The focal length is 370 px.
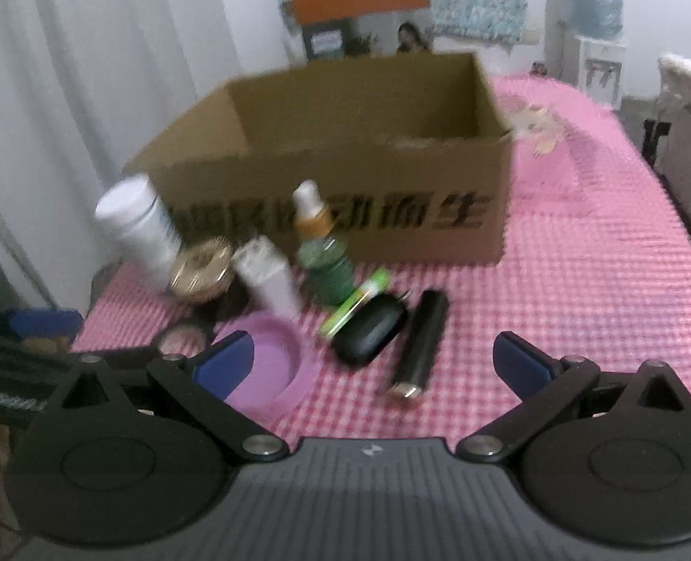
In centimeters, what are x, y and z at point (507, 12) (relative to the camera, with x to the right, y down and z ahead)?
(76.8, -129.1, 134.0)

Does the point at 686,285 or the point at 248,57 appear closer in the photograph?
the point at 686,285

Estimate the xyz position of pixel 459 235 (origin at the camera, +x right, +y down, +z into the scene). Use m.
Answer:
(0.077, -0.030, 0.244)

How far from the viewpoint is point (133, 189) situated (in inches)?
10.02

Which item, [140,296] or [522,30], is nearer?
[140,296]

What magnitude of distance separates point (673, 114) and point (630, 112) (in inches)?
48.31

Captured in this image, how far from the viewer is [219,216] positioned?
0.27 meters

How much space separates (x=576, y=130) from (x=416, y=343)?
375mm

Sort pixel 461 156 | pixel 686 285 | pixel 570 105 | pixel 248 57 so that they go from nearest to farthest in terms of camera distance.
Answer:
pixel 461 156
pixel 686 285
pixel 570 105
pixel 248 57

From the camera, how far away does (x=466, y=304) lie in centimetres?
26.3

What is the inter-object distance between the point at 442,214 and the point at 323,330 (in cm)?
11.2

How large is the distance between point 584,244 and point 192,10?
1.61m

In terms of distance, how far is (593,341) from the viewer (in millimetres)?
220

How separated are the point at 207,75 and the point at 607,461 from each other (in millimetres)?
1724

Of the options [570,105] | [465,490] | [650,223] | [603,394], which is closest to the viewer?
[465,490]

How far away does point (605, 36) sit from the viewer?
3.614ft

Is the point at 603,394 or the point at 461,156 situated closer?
the point at 603,394

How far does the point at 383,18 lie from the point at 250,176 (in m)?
1.10

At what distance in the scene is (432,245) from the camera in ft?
0.84

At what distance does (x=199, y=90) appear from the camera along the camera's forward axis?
4.659 ft

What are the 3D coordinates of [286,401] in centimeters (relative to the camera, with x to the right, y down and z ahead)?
(-3.9, 7.9, 23.3)

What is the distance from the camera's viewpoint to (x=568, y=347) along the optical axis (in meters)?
0.22

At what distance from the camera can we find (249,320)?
0.27 metres
